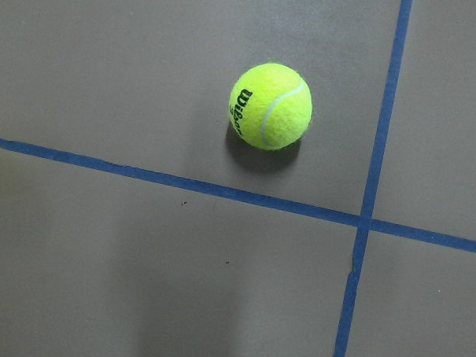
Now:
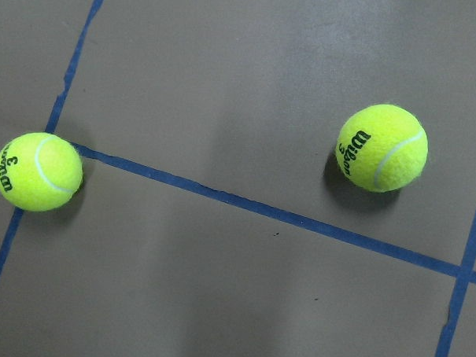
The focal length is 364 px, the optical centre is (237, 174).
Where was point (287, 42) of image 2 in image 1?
[181, 13]
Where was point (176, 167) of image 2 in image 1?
[78, 147]
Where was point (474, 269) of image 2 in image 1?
[372, 217]
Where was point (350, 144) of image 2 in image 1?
[236, 103]
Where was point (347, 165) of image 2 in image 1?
[237, 125]
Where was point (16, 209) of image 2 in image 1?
out of view
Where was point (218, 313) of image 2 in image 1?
[131, 288]
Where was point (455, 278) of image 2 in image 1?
[356, 228]
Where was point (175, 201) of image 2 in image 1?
[79, 181]
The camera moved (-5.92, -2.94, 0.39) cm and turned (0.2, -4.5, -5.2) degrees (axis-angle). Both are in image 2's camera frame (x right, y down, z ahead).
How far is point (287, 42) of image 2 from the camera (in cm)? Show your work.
In image 1: (181, 13)
Lens distortion: small
Without the rotation = (181, 13) rotated by (-0.2, 4.5, 5.2) degrees = (225, 13)
Shift in x = 225 - 287 = -62 px
Pixels from centre = 225 - 237 = -12 px
Depth = (focal length × move right - pixels from centre × move ahead) / shift = (364 × (-5.92) - (-12) × 0.39) / (-62) = (-2154.88 - (-4.68)) / (-62) = -2150.2 / (-62) = 34.7 cm
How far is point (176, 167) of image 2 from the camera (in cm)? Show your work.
In image 1: (78, 147)
Lens distortion: small
Without the rotation = (78, 147) rotated by (-0.2, 4.5, 5.2) degrees = (114, 136)
Shift in x = 114 - 176 = -62 px
Pixels from centre = 114 - 237 = -123 px
Depth = (focal length × move right - pixels from centre × move ahead) / shift = (364 × (-5.92) - (-123) × 0.39) / (-62) = (-2154.88 - (-47.97)) / (-62) = -2106.91 / (-62) = 34.0 cm
